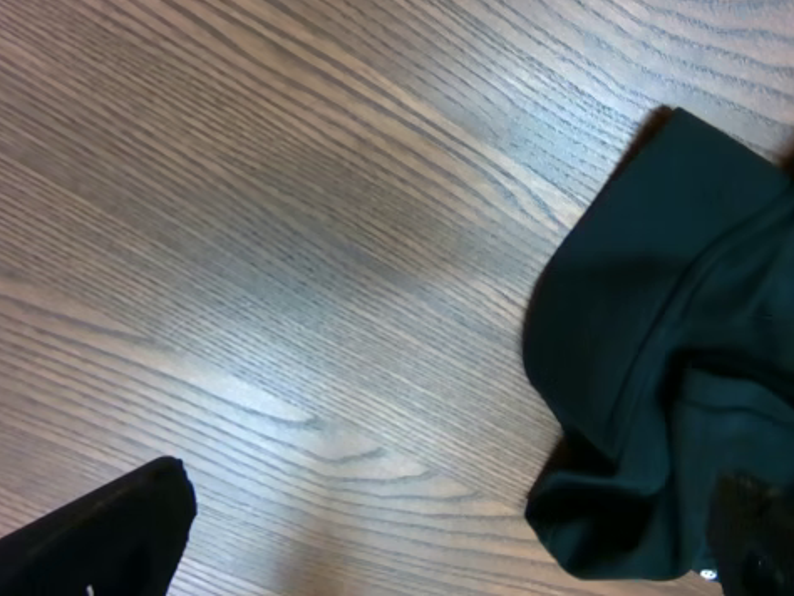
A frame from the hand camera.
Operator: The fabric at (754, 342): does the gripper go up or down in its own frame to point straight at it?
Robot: down
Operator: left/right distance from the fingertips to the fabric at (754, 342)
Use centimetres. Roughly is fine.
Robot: right 16
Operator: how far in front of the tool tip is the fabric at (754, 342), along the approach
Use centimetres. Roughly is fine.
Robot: 17
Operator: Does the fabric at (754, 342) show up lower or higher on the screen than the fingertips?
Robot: higher
